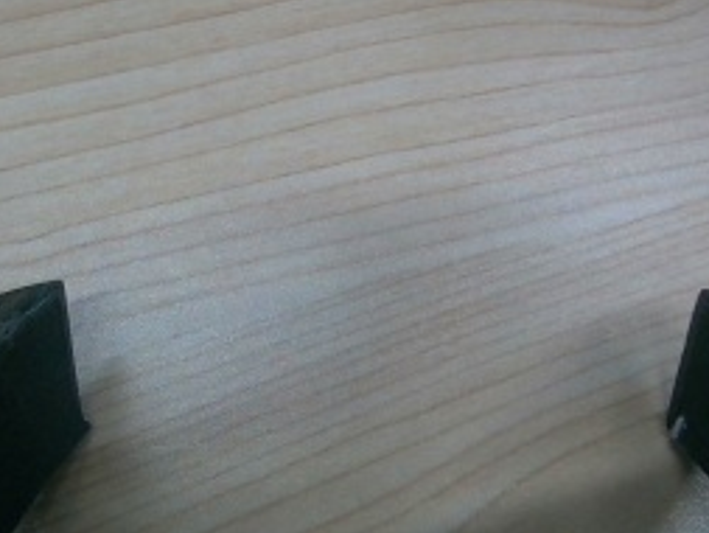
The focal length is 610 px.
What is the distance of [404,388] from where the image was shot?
100mm

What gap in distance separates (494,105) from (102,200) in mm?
80

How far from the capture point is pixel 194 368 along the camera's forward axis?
0.10m

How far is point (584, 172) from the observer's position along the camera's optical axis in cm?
12.2

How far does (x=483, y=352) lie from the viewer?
0.340 ft

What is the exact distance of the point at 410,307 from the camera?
106 millimetres

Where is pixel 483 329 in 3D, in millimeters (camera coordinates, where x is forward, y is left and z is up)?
(106, -22, -11)

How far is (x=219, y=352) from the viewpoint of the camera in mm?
100

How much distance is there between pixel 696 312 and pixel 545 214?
39mm

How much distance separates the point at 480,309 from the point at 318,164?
41 mm

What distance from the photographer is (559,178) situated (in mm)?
121

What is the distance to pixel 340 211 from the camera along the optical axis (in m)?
0.11

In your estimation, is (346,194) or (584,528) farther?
(346,194)

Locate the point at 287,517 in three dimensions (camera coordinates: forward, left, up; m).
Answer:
(0.090, 0.010, -0.038)

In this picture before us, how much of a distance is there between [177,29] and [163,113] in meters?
0.02

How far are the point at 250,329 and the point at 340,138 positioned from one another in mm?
43

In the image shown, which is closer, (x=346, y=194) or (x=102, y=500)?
(x=102, y=500)

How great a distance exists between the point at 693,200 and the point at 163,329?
4.00 inches

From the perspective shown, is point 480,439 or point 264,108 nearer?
point 480,439

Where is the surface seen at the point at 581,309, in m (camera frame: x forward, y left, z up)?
(0.108, -0.039, -0.008)

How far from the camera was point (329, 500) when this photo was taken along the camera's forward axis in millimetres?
91
